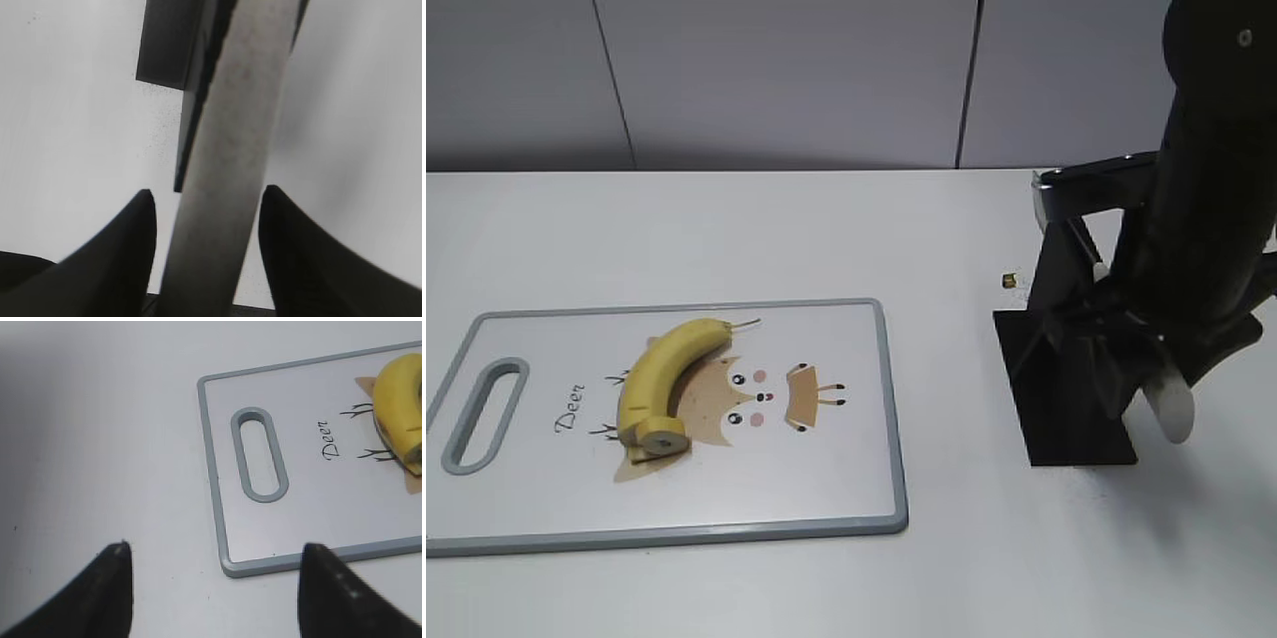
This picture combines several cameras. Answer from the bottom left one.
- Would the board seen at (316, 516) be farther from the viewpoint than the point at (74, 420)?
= nope
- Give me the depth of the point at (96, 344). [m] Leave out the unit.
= 0.53
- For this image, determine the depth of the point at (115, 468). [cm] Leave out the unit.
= 42
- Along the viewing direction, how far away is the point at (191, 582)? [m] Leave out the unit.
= 0.35
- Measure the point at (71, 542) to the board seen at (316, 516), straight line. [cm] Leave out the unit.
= 20
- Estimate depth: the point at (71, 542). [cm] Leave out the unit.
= 38
